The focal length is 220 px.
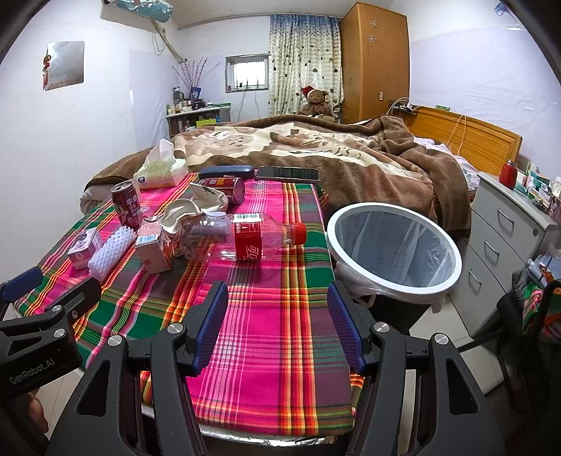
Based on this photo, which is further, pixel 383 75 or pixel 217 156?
pixel 383 75

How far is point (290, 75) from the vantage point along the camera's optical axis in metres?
2.137

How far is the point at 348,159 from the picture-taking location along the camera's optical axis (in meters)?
0.768

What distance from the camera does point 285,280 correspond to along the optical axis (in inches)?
10.02

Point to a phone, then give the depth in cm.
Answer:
(288, 173), 53.2 cm

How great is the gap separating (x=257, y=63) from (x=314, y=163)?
95.19 inches

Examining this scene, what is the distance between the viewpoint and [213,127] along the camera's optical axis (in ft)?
5.372

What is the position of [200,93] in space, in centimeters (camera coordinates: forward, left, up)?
(231.1, 99.7, 185.8)

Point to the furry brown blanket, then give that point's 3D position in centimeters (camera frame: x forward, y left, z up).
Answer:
(351, 154), at (83.5, -32.1, 33.1)

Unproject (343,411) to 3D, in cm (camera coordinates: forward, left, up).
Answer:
(12.5, -5.6, -14.6)

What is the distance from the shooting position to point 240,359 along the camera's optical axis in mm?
171

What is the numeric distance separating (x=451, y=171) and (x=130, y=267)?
1027 millimetres

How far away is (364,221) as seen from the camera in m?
0.410

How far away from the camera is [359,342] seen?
6.9 cm

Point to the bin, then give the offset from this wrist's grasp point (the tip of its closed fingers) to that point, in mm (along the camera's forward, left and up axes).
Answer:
(394, 246), offset (279, -252, 9)

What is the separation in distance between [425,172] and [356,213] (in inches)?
24.56

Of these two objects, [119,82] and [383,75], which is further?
[383,75]

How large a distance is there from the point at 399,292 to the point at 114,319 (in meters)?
0.340

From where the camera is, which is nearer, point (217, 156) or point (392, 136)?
point (217, 156)

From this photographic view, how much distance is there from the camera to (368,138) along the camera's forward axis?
1.340m

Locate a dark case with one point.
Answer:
(226, 172)
